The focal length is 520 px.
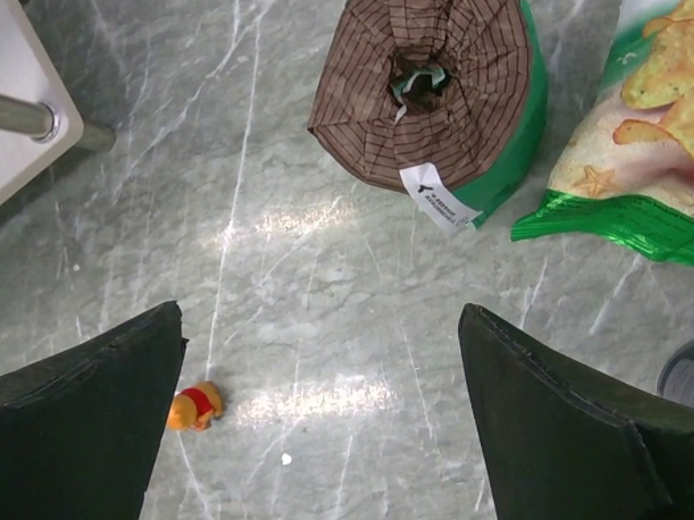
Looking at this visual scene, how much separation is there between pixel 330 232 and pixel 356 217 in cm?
2.3

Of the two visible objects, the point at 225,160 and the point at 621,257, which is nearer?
the point at 621,257

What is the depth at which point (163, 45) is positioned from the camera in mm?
419

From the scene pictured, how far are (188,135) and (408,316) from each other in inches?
8.91

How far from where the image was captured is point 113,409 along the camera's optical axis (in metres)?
0.103

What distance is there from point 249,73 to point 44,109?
0.150 m

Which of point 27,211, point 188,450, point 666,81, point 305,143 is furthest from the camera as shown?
point 27,211

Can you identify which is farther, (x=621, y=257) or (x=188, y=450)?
(x=188, y=450)

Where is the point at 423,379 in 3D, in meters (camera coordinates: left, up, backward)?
(-0.055, -0.086, -0.379)

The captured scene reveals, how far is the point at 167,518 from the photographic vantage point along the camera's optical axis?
17.31 inches

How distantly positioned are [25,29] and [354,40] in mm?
275

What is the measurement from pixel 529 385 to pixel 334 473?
338 mm

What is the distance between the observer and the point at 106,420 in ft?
0.330

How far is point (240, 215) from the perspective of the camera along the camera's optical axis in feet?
1.340

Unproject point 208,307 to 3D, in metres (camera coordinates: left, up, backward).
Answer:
(0.112, -0.038, -0.419)

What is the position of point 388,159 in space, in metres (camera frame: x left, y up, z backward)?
(-0.021, 0.052, -0.268)

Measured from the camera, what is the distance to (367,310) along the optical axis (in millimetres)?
387

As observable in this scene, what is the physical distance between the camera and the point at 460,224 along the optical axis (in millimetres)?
294

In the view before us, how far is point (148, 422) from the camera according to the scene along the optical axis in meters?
0.122

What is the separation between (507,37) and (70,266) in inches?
15.59

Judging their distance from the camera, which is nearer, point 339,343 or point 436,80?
point 436,80

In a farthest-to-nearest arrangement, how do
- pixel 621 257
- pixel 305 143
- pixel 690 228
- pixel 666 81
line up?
pixel 305 143 → pixel 621 257 → pixel 690 228 → pixel 666 81

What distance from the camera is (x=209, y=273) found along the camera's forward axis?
41.7 cm
